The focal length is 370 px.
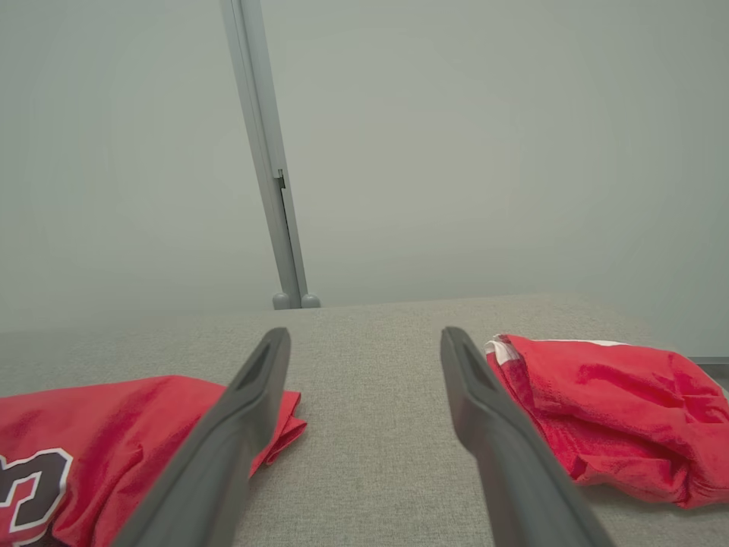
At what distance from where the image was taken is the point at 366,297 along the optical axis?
81.7 cm

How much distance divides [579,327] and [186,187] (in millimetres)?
711

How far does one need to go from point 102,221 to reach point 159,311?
0.741ft

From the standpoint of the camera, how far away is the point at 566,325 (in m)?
0.432

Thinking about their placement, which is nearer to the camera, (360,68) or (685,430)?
(685,430)

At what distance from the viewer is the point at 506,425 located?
73mm

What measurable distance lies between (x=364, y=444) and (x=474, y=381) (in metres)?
0.228

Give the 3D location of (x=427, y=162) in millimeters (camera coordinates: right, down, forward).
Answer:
(111, -199, 692)

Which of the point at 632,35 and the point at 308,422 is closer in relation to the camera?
the point at 308,422

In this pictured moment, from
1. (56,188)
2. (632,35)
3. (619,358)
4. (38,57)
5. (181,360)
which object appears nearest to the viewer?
(619,358)

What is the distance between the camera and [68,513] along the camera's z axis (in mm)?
179

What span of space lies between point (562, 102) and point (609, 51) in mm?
94

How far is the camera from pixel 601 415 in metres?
0.238

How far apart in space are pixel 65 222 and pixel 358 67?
676 millimetres

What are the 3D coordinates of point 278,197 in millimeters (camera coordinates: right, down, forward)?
(-172, -150, 749)

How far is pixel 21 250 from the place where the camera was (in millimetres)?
804

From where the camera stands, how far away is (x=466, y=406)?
81 millimetres

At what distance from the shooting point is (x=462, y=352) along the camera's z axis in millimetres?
93

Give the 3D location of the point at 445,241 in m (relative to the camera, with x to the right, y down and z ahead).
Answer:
(0.158, -0.062, 0.754)

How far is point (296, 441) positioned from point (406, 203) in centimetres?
52.9

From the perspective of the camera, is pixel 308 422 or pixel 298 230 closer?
pixel 308 422

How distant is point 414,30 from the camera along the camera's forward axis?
610 mm

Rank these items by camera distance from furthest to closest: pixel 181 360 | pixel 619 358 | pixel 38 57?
pixel 38 57, pixel 181 360, pixel 619 358
